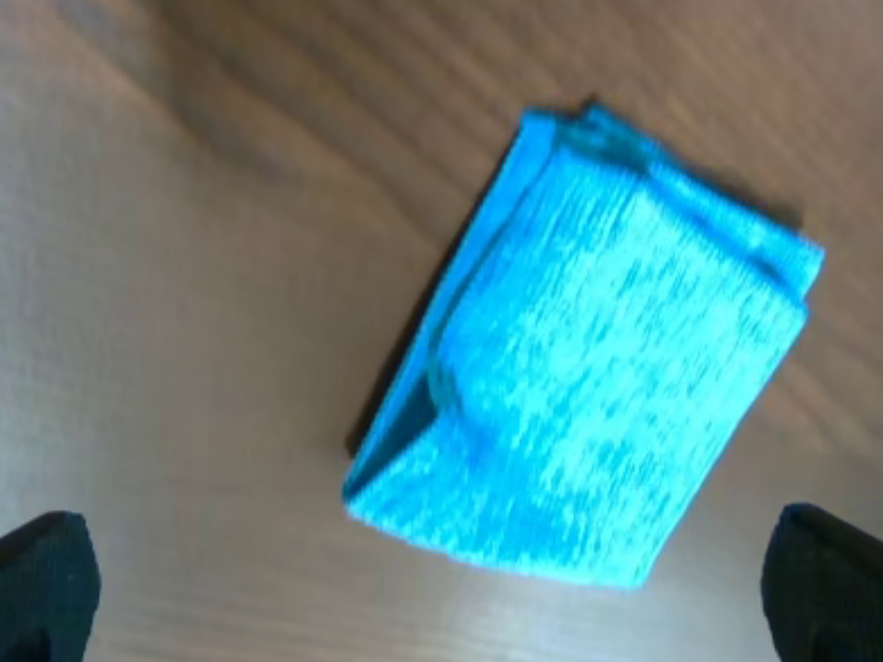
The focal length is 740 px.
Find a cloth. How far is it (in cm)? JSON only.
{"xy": [615, 317], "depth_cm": 25.0}
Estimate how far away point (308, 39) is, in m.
0.199
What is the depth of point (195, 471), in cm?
23.3
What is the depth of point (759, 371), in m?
0.288
